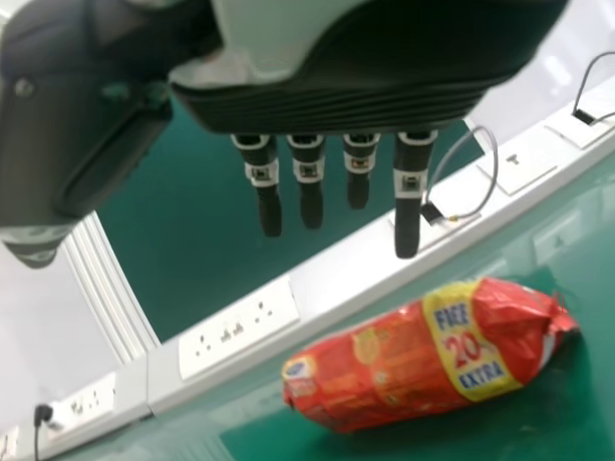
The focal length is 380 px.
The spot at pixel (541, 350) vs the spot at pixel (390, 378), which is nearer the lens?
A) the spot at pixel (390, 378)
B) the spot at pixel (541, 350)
B
